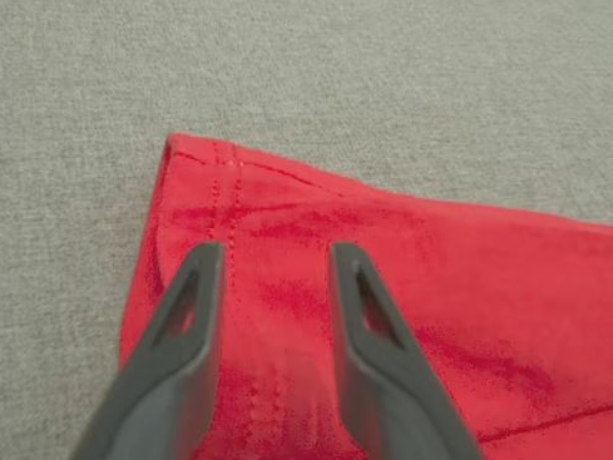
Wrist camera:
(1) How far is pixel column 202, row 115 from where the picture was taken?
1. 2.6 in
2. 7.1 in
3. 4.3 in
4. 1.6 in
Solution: 2.
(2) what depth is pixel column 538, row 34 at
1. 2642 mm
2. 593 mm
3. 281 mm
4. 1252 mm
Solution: 3.
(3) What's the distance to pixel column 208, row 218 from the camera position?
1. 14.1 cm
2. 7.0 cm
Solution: 1.
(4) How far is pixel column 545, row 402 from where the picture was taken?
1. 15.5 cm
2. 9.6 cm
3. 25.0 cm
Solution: 1.
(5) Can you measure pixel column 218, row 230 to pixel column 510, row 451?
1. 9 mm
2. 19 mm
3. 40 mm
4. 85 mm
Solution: 4.
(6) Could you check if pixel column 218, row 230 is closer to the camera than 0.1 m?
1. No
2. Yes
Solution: 1.
